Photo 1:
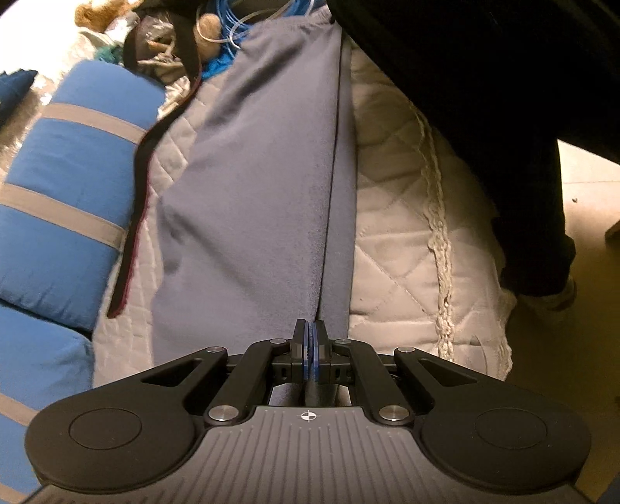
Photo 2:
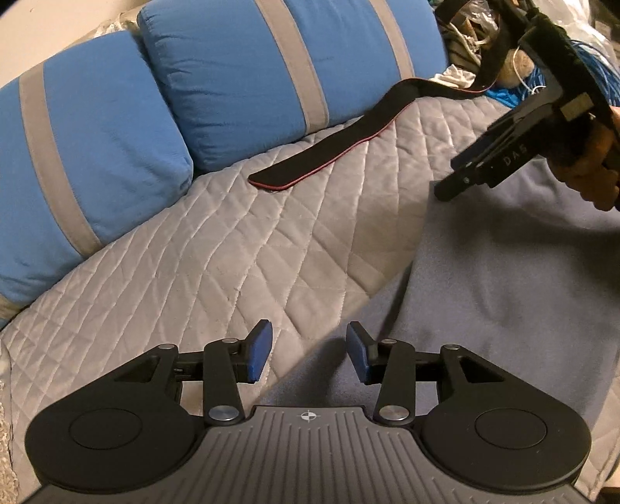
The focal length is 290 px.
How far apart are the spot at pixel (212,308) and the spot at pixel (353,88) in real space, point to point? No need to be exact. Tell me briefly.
Estimated: 397 mm.

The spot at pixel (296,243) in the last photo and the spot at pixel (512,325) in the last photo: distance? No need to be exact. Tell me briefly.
Somewhere around 200 mm.

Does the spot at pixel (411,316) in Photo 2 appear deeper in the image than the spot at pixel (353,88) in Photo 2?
no

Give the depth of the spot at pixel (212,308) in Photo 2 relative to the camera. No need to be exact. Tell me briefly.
230 mm.

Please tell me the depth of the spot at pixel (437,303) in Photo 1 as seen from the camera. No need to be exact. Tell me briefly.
The camera is 157 mm from the spot at pixel (437,303) in Photo 1.

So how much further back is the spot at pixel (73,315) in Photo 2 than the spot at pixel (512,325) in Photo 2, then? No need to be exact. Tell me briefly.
The spot at pixel (73,315) in Photo 2 is farther by 114 mm.

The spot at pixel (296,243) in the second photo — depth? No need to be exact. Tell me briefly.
The spot at pixel (296,243) in the second photo sits about 275 mm away.

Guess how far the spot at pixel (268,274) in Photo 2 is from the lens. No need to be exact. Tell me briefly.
I'd say 248 mm.

